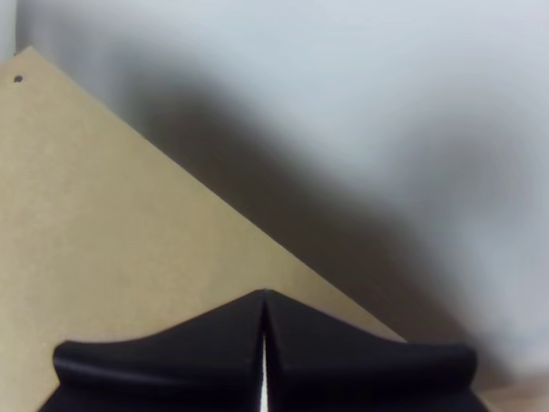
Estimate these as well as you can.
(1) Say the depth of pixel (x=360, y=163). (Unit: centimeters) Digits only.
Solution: 37.6
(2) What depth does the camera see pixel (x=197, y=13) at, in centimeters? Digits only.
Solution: 31.4
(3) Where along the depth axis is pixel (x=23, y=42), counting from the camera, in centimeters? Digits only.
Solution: 45.2
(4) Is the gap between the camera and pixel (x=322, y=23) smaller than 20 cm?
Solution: no
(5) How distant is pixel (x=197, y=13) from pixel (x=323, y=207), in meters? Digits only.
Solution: 0.318
